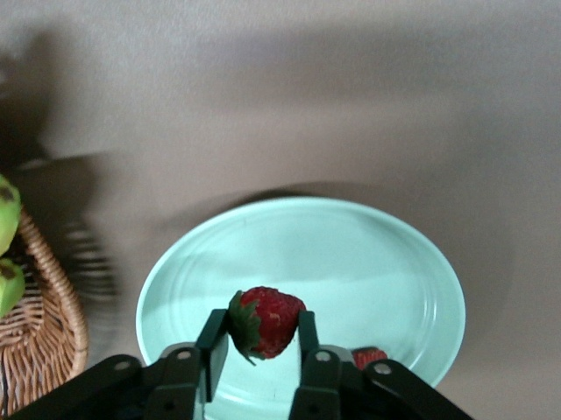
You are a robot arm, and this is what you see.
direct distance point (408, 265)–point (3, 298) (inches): 8.5
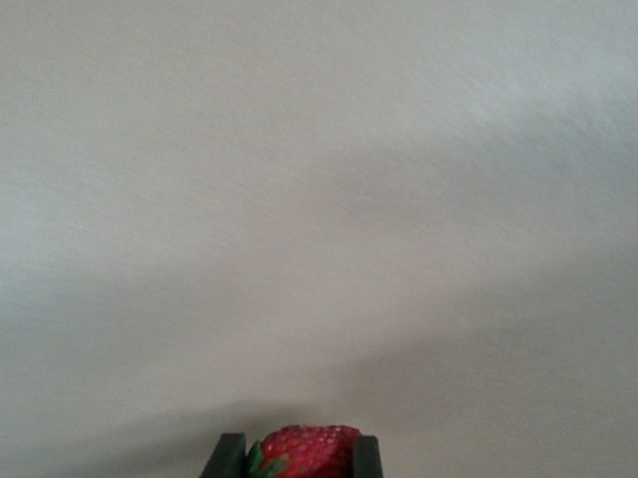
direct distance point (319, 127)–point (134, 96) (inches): 2.6
